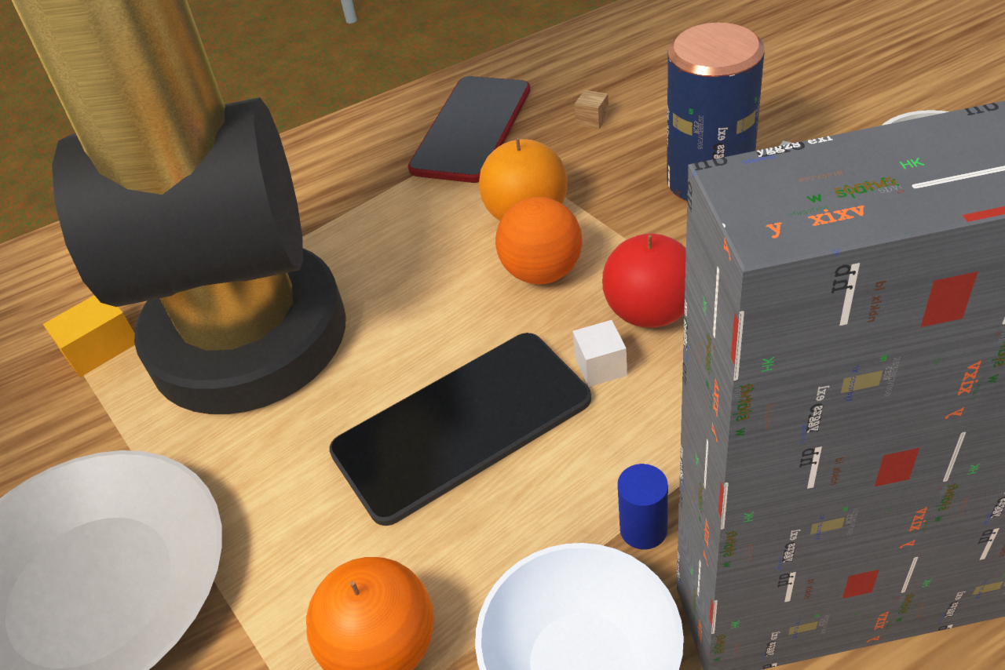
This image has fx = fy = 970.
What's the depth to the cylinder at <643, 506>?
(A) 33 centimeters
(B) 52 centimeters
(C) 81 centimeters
(B) 52 centimeters
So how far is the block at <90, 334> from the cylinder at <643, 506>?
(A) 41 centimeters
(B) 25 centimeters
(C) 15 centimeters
(A) 41 centimeters
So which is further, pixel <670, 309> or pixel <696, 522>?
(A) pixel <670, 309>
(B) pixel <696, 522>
(A) pixel <670, 309>
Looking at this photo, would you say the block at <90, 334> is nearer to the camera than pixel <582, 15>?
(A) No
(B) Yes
(B) Yes
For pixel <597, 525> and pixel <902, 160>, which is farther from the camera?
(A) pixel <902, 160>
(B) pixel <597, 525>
(B) pixel <597, 525>
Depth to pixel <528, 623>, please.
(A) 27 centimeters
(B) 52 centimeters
(B) 52 centimeters
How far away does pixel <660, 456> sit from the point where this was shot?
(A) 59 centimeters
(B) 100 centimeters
(A) 59 centimeters
